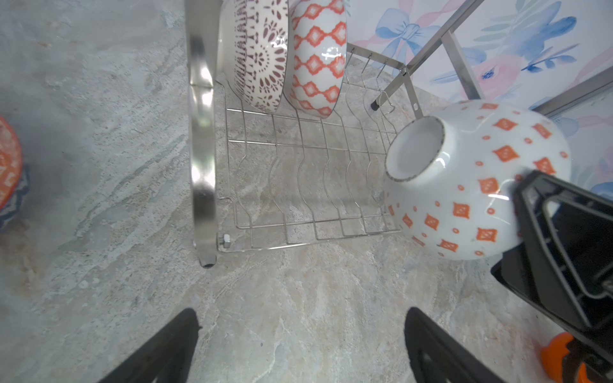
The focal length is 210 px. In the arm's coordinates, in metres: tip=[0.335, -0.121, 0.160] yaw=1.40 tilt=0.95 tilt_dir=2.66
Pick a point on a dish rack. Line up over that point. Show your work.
Dish rack: pixel (288, 172)
Going straight down, the gripper lands at: (241, 308)
Offset right in the picture ≈ 0.046 m
Offset up in the picture ≈ 0.157 m
Picture right, in the arm's axes = (cos(yaw), sin(yaw)) = (cos(1.40), sin(1.40)) = (0.170, 0.985)
Picture up, in the arm's axes = (-sin(yaw), cos(yaw)) = (-0.985, 0.170)
Move = offset right × picture right + offset up × picture up = 0.046 × (0.170, 0.985) + 0.157 × (-0.985, 0.170) = (-0.147, 0.072) m
Goal = tip + move = (0.335, -0.121) + (-0.147, 0.072) = (0.188, -0.049) m
Length of the move = √((-0.147)² + 0.072²) = 0.164 m
Lined up already (within 0.02 m)? 0.164 ≥ 0.02, so no
